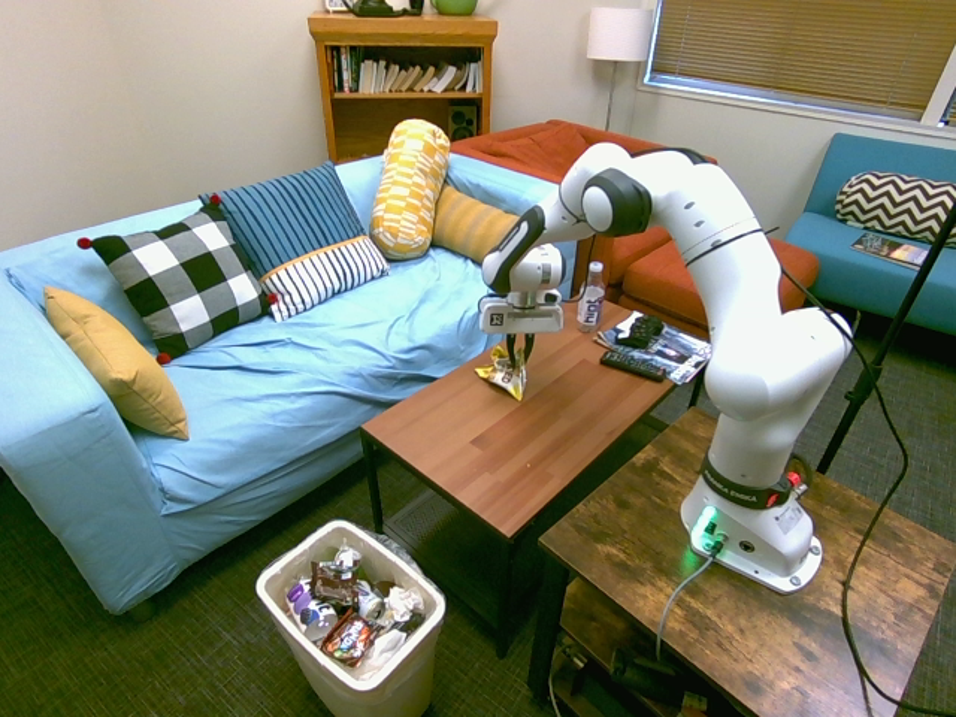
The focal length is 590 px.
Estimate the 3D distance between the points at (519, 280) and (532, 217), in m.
0.165
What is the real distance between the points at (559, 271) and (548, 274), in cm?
2.5
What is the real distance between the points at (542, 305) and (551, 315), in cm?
4.1
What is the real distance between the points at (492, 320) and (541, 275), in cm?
20.0
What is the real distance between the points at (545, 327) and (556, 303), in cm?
6.5
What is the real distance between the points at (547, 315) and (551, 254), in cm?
19.7
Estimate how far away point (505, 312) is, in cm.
139.6
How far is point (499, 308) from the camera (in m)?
1.387
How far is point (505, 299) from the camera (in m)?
1.385
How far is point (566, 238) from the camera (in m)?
1.099
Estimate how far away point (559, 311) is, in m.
1.402
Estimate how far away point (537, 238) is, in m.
1.103
